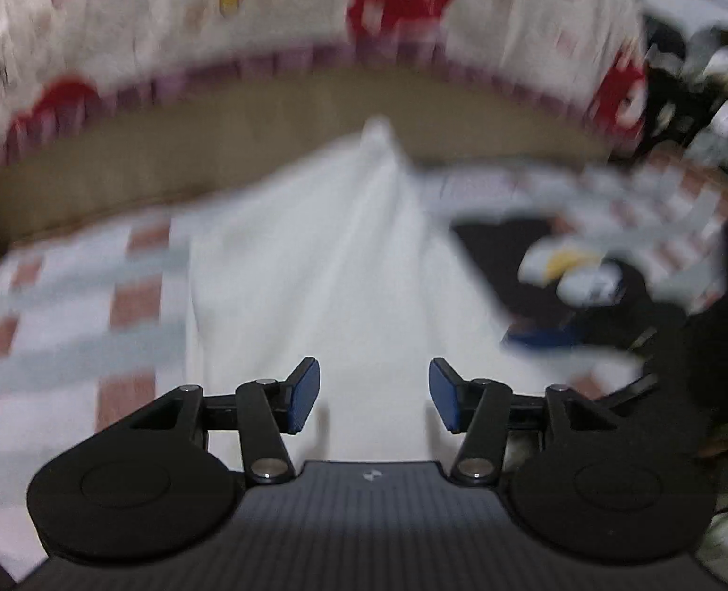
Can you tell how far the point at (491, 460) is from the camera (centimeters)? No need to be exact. 6 cm, roughly.
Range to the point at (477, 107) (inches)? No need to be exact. Looks like 20 in.
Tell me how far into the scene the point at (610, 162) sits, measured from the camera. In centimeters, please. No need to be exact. Roughly 66 cm.
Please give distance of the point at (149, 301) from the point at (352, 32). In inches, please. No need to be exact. I'd say 17 in.
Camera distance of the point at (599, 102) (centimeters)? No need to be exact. 52 cm, roughly.
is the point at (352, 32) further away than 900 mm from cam no
